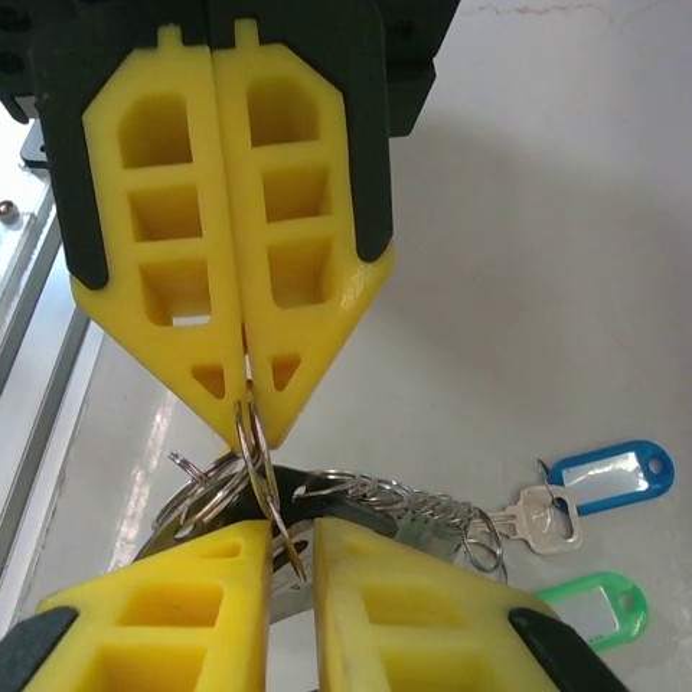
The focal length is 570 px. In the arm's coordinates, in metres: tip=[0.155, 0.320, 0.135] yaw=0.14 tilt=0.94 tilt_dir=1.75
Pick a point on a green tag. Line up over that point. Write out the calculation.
Green tag: pixel (603, 604)
Where the gripper would land: (306, 596)
Offset right in the image ≈ 0.103 m
Offset up in the image ≈ -0.003 m
Image right, in the arm's axes = (cos(yaw), sin(yaw)) = (cos(0.14), sin(0.14)) = (0.990, 0.140)
Image up, in the arm's axes = (-sin(yaw), cos(yaw)) = (-0.140, 0.990)
Move = offset right × image right + offset up × image up = 0.103 × (0.990, 0.140) + (-0.003) × (-0.140, 0.990) = (0.102, 0.011) m
Target = tip + move = (0.155, 0.320) + (0.102, 0.011) = (0.257, 0.331) m
Length of the move = √(0.102² + 0.011²) = 0.103 m
Lined up before the move (within 0.02 m)? 0.103 ≥ 0.02, so no
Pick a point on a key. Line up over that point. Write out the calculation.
Key: pixel (534, 522)
Where the gripper would land: (306, 596)
Offset right in the image ≈ 0.084 m
Offset up in the image ≈ 0.025 m
Image right, in the arm's axes = (cos(yaw), sin(yaw)) = (cos(0.14), sin(0.14)) = (0.990, 0.140)
Image up, in the arm's axes = (-sin(yaw), cos(yaw)) = (-0.140, 0.990)
Move = offset right × image right + offset up × image up = 0.084 × (0.990, 0.140) + 0.025 × (-0.140, 0.990) = (0.080, 0.037) m
Target = tip + move = (0.155, 0.320) + (0.080, 0.037) = (0.235, 0.357) m
Length of the move = √(0.080² + 0.037²) = 0.088 m
Lined up before the move (within 0.02 m)? 0.088 ≥ 0.02, so no
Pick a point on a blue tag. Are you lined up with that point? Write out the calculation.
Blue tag: pixel (623, 475)
Where the gripper would land: (306, 596)
Offset right in the image ≈ 0.120 m
Offset up in the image ≈ 0.042 m
Image right, in the arm's axes = (cos(yaw), sin(yaw)) = (cos(0.14), sin(0.14)) = (0.990, 0.140)
Image up, in the arm's axes = (-sin(yaw), cos(yaw)) = (-0.140, 0.990)
Move = offset right × image right + offset up × image up = 0.120 × (0.990, 0.140) + 0.042 × (-0.140, 0.990) = (0.113, 0.058) m
Target = tip + move = (0.155, 0.320) + (0.113, 0.058) = (0.268, 0.378) m
Length of the move = √(0.113² + 0.058²) = 0.127 m
Lined up (within 0.02 m)? 0.127 ≥ 0.02, so no
